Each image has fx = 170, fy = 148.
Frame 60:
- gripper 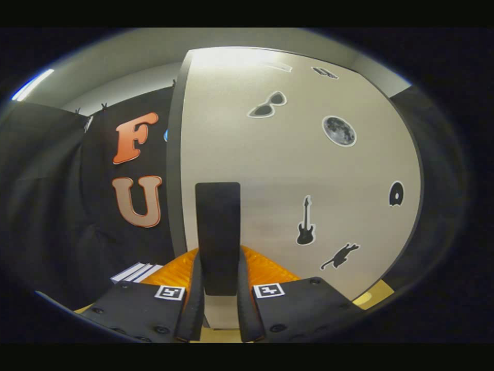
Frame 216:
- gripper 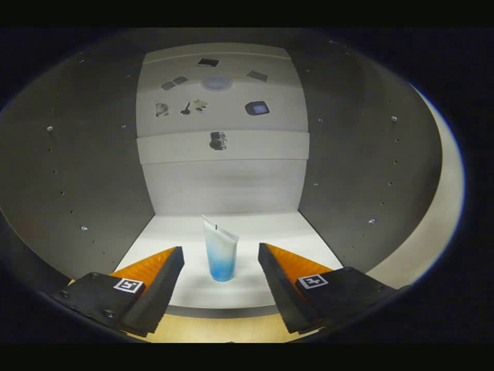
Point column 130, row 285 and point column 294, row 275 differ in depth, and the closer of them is point column 130, row 285.
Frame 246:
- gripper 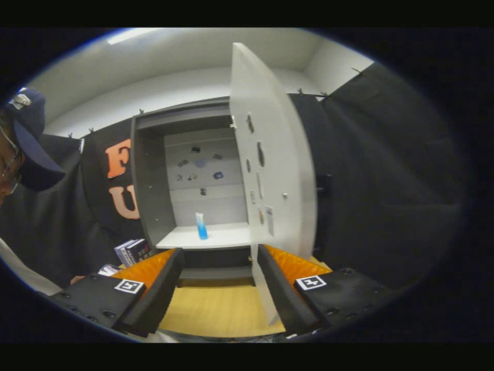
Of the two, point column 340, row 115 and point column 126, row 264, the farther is point column 340, row 115.
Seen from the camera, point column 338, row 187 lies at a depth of 1.005 meters.
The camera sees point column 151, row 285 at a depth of 0.073 meters.
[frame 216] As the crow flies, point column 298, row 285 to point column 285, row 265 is 0.031 meters.
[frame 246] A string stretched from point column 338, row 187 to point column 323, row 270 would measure 1.064 meters.
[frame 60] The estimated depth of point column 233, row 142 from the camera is 0.160 meters.
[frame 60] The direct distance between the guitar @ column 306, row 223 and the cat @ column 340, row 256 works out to 0.077 meters.
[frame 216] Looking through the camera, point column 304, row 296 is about 0.069 meters away.
